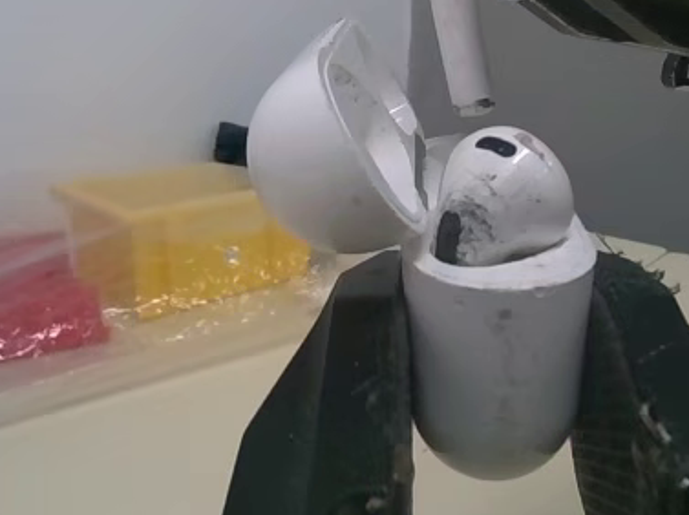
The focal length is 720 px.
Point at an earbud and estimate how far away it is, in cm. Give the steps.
Location: (507, 199)
Edge pixels: (502, 126), (502, 263)
Apparent size = 263 - 126 = 137 px
True size ≈ 1.4 cm
Depth = focal length * true size / apparent size = 720 * 1.4 / 137 = 7.4 cm
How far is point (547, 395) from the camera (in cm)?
7.4
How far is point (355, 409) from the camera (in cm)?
6.3
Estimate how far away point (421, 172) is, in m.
0.078
